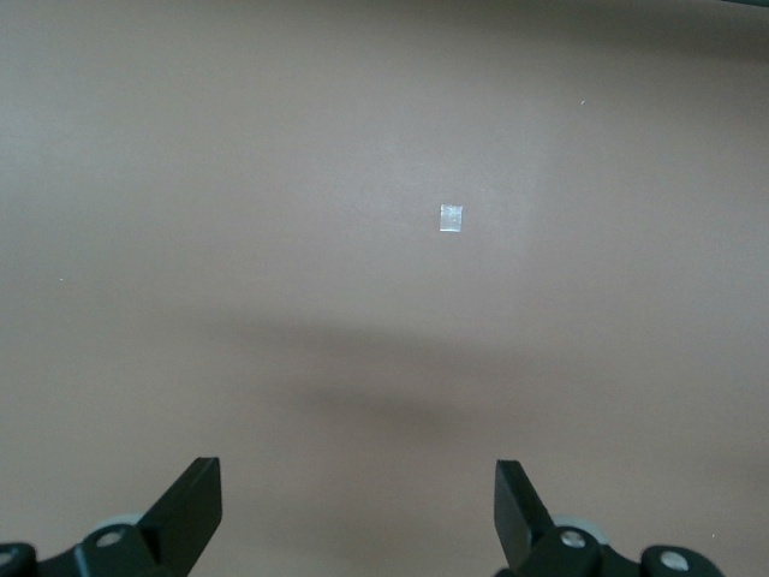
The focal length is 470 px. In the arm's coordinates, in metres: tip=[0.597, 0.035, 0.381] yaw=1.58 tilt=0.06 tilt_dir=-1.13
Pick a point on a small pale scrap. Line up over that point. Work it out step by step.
Small pale scrap: pixel (449, 210)
Going straight down, the gripper lands at: (397, 309)
Gap right in the image ≈ 0.062 m
Gap up in the image ≈ 0.113 m
Image right, in the arm's axes = (cos(yaw), sin(yaw)) = (cos(1.58), sin(1.58)) = (-0.009, 1.000)
Image up, in the arm's axes = (-sin(yaw), cos(yaw)) = (-1.000, -0.009)
Move = gap right × image right + gap up × image up = 0.062 × (-0.009, 1.000) + 0.113 × (-1.000, -0.009) = (-0.114, 0.061) m
Target = tip + move = (0.597, 0.035) + (-0.114, 0.061) = (0.483, 0.096) m
Distance to move = √((-0.114)² + 0.061²) = 0.129 m
Lined up before moving (within 0.02 m)? 0.129 ≥ 0.02, so no
